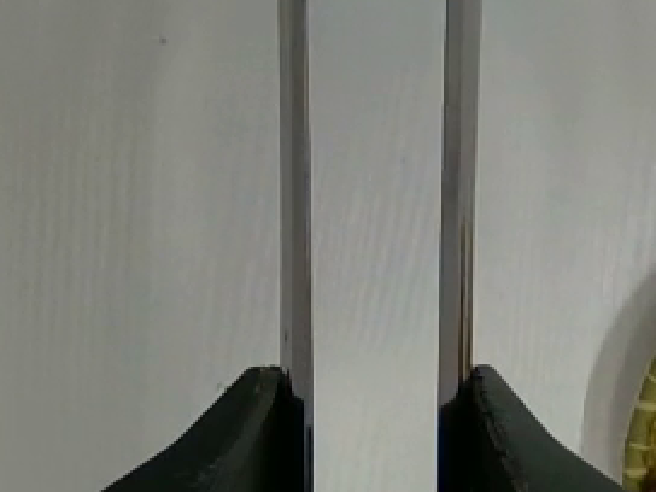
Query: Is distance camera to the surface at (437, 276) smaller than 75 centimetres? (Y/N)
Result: Y
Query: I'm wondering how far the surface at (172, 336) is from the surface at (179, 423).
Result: 3.1 centimetres
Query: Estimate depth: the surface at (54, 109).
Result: 31.1 centimetres
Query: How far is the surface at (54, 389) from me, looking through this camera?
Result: 32.5 centimetres
